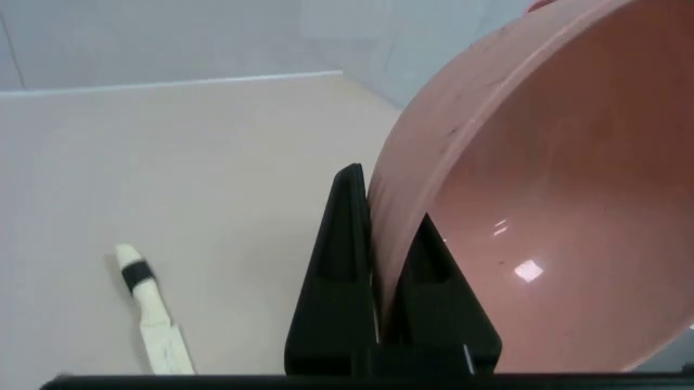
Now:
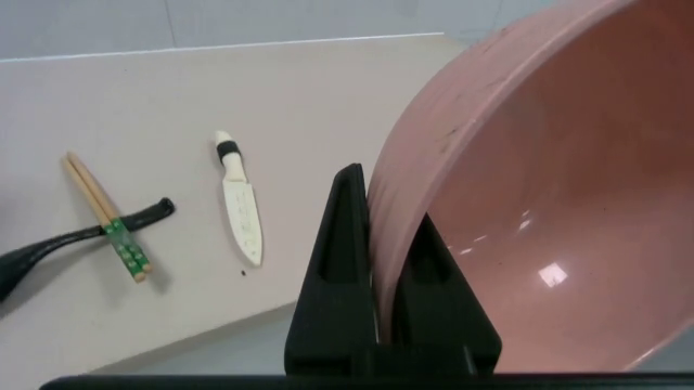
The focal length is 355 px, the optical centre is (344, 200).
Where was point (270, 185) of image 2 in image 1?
[200, 314]
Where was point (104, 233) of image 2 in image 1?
out of view
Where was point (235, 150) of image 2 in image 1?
[147, 267]
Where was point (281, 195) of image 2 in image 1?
[216, 328]
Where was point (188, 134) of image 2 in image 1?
[69, 238]
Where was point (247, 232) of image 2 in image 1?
out of view
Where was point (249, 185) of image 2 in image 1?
[175, 322]
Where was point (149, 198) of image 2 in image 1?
[30, 371]
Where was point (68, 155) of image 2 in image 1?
out of view
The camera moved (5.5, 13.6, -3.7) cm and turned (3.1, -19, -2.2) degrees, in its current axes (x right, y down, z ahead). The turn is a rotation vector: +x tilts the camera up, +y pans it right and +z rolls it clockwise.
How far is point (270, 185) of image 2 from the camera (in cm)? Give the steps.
Same point in image 1: (200, 314)
Lens distortion: small
Without the rotation = (200, 314) rotated by (-3.1, 19, 2.2) degrees = (319, 323)
Shift in y = 323 - 185 = 138 px
Pixels from centre = 323 - 200 = 123 px
Depth = (focal length * move down - pixels from centre * move ahead) / shift = (355 * 13.6 - 123 * (-3.7)) / 138 = (4828 - (-455.1)) / 138 = 5283.1 / 138 = 38.3 cm
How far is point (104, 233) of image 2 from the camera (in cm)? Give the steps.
Same point in image 1: out of view, so can't triangulate
Estimated depth: about 29.1 cm
